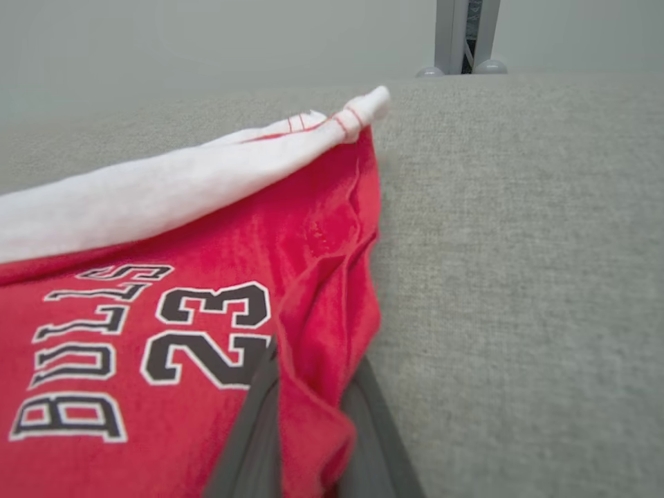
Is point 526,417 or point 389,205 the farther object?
point 389,205

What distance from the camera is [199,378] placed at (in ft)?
0.26

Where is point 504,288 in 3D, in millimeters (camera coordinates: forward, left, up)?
(99, -49, -11)

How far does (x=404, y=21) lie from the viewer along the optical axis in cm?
42.4

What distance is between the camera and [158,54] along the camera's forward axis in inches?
20.35

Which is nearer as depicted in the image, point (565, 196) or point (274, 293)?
point (274, 293)

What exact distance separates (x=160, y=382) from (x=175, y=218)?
2.03 inches

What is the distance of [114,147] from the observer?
196 mm

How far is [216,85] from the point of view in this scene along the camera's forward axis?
0.54 m

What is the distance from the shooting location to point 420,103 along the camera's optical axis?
0.17m

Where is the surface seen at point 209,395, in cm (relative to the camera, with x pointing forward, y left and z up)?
(7.7, 2.9, -3.5)

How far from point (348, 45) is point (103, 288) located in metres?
0.46

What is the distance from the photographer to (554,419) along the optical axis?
0.08 m

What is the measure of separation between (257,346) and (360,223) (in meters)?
0.05

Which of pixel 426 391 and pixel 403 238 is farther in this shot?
pixel 403 238

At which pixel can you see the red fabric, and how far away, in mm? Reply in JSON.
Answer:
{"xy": [75, 332], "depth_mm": 86}

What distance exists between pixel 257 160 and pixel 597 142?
0.414ft

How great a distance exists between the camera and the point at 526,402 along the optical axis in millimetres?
80
